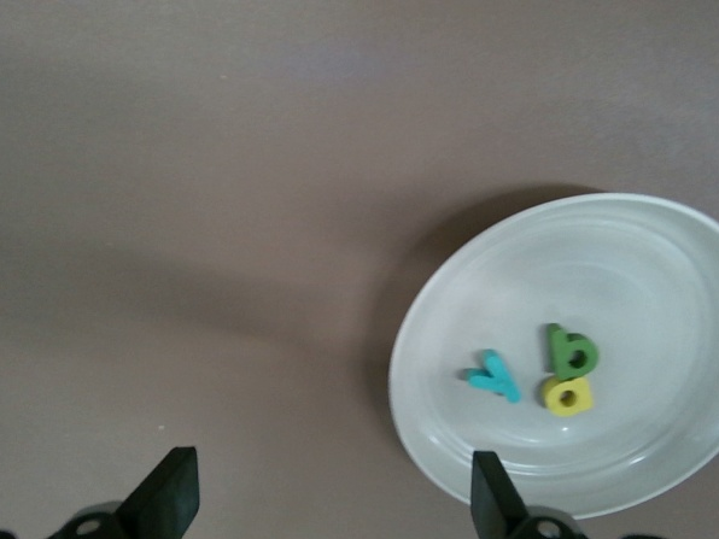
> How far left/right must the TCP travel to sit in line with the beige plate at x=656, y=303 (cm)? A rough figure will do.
right by 17 cm
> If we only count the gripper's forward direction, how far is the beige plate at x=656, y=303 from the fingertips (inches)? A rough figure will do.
around 4 in
